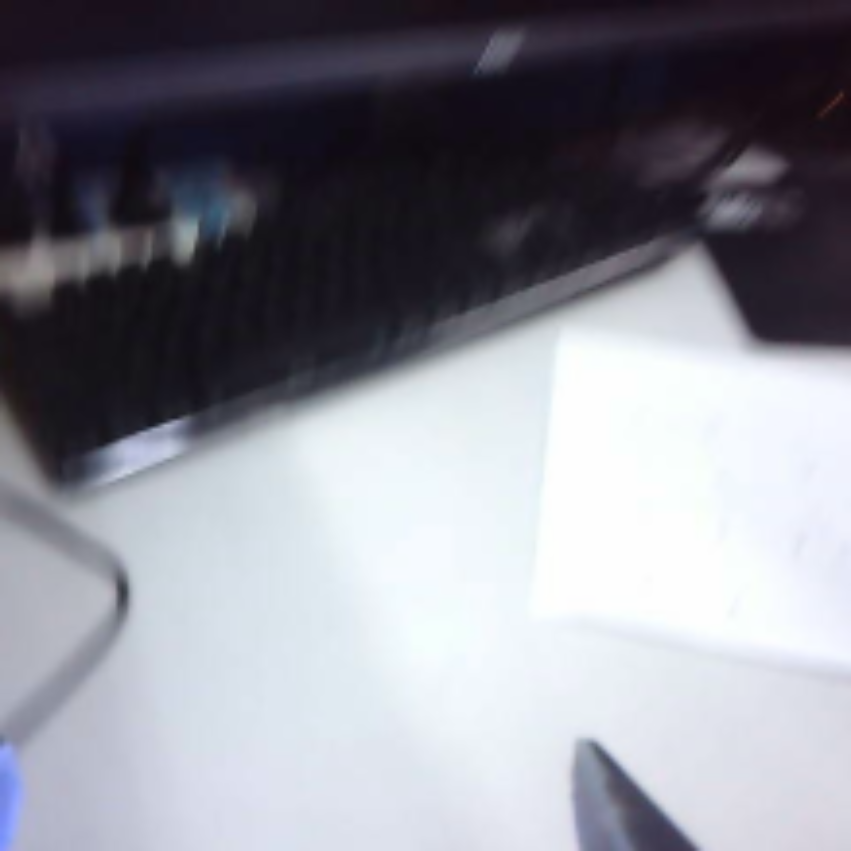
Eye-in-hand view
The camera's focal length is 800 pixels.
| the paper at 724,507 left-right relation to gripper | Right. |
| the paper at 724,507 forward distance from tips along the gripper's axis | 259 mm. |
